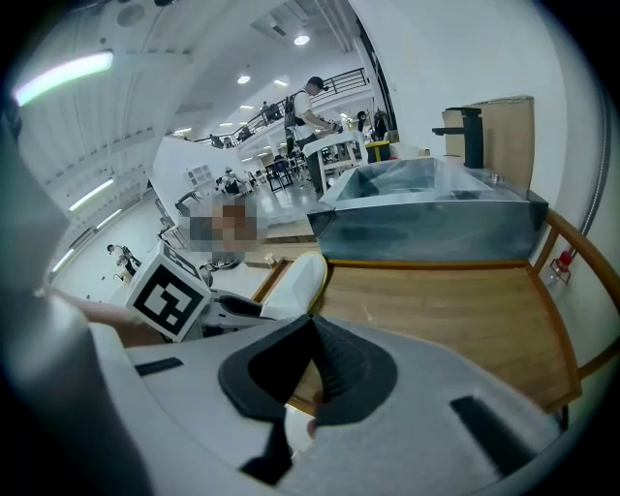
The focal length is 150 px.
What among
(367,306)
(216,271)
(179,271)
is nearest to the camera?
(179,271)

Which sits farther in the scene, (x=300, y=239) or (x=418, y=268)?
(x=300, y=239)

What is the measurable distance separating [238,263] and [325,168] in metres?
1.702

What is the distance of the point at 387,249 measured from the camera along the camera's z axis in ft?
0.913

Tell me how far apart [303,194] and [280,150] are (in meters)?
4.082

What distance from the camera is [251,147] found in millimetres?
5423

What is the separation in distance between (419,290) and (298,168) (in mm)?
4875

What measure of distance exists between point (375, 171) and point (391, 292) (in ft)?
1.770

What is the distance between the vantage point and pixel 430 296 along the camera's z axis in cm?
21.0

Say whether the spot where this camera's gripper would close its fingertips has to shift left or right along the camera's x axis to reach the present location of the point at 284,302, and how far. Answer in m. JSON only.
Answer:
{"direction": "left", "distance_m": 0.044}

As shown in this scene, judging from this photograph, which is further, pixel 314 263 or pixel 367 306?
pixel 314 263

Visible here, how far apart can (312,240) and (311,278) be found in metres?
1.223

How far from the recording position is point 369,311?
0.774ft

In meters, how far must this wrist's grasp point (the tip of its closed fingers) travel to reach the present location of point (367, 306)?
0.189

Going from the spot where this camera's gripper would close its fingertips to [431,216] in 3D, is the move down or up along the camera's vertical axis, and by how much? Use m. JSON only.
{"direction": "up", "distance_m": 0.095}

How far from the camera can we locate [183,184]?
3.733 metres

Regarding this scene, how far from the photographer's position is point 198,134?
160.41 inches

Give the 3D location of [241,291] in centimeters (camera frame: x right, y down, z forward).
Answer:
(-73.7, 52.4, 140.9)

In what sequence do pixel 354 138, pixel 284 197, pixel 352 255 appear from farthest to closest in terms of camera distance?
pixel 284 197, pixel 354 138, pixel 352 255

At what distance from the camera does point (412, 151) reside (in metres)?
0.974

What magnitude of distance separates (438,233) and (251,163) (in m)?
6.405

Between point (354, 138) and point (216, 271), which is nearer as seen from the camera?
point (354, 138)

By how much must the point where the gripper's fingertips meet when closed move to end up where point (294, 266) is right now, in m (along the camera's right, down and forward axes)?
(-0.036, 0.009, 0.247)

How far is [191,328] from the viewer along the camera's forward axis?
121 mm

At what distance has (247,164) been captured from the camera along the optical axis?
16.834 ft

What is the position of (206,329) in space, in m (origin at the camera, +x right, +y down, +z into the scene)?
(-0.123, 0.104, 0.134)

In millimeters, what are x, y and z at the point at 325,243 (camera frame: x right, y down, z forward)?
(31, 4, 333)
